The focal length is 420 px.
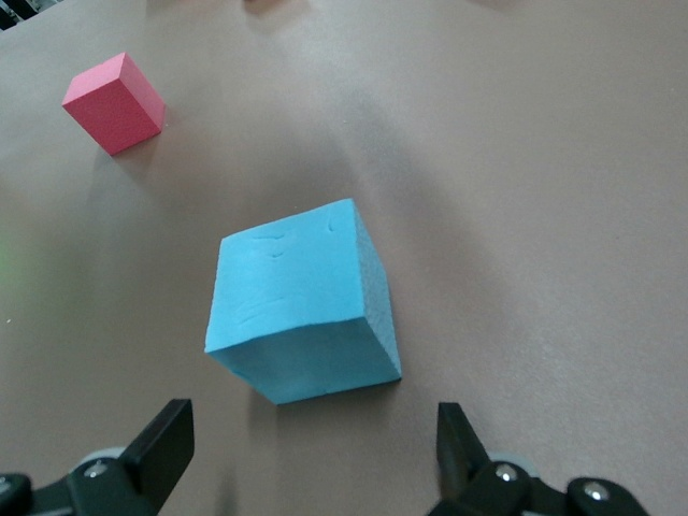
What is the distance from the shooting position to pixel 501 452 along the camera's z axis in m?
0.16

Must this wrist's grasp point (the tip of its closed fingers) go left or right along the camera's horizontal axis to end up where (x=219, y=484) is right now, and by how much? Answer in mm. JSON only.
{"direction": "left", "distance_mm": 46}

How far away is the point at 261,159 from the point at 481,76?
17.5 cm

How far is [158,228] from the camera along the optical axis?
31.7 cm

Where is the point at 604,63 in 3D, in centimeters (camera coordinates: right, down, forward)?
(16.7, -12.7, 26.6)

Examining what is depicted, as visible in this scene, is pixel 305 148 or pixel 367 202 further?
pixel 305 148

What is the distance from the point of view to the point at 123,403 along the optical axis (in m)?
0.23

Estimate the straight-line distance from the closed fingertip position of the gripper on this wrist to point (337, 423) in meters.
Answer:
0.03

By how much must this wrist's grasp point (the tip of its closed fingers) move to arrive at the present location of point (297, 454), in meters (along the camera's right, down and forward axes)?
(-0.011, 0.026, 0.018)

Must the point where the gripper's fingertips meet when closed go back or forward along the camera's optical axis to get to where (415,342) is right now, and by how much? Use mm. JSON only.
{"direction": "forward", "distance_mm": 31}

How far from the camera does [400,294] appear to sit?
0.701 feet

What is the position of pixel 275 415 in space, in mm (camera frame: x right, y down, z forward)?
(-33, 73, 196)

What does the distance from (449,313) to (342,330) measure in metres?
0.07

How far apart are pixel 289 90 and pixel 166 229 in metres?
0.17

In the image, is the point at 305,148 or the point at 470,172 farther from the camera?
the point at 305,148

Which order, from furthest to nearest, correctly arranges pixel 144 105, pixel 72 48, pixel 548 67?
pixel 72 48, pixel 144 105, pixel 548 67

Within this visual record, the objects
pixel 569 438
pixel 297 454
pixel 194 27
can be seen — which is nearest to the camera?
pixel 569 438

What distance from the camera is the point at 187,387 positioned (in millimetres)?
222

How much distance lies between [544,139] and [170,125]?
346 mm

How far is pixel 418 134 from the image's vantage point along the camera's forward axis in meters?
0.28

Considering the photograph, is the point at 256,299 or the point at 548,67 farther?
the point at 548,67

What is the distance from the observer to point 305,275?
0.16 meters

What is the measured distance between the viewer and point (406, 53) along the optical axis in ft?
1.15

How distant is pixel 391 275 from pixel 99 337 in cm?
19.3

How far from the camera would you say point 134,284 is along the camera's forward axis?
28.6 centimetres

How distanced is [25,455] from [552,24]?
446mm

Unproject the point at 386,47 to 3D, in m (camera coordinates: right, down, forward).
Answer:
(0.035, -0.188, 0.367)
